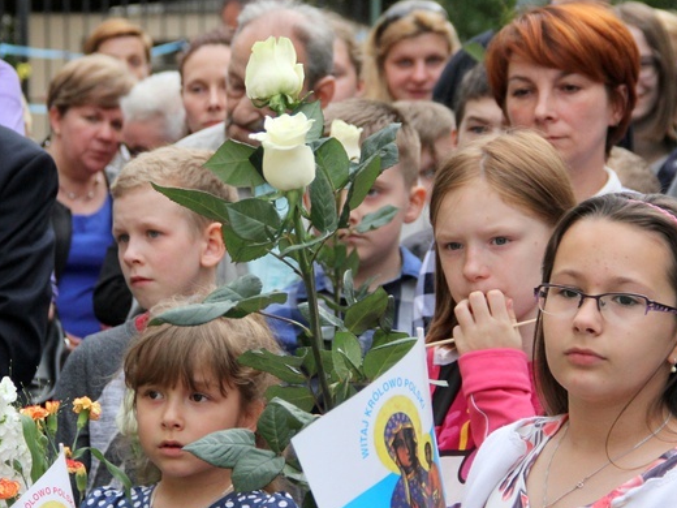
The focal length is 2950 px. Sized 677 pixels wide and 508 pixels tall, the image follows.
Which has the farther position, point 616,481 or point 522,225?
point 522,225

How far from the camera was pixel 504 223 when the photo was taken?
6.98 meters

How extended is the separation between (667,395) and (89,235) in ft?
23.0

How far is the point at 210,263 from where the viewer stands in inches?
341

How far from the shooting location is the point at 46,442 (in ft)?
19.4

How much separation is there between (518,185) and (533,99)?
1704 millimetres

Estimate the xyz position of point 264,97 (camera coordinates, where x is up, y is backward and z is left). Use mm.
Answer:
(263, -4945, 123)

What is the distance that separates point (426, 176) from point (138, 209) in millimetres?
2971

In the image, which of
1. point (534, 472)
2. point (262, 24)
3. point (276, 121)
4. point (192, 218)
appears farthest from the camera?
point (262, 24)

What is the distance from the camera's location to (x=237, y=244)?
491 cm

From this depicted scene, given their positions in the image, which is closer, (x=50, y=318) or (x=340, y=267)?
(x=340, y=267)

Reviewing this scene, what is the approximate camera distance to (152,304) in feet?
28.0

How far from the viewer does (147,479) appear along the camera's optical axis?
718 centimetres

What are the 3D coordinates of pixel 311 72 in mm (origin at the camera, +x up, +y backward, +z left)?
(634, -10292, 93)

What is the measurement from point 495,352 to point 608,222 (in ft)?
3.18

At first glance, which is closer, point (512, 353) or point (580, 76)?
point (512, 353)

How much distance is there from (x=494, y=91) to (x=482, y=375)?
9.78 feet

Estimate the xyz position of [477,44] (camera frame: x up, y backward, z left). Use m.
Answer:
(0.78, -11.01, -0.52)

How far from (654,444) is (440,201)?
1995mm

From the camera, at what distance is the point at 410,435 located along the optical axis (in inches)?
194

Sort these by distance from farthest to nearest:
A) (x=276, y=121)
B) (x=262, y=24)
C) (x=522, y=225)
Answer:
1. (x=262, y=24)
2. (x=522, y=225)
3. (x=276, y=121)

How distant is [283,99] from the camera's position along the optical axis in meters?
4.97

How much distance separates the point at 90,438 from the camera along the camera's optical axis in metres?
7.96
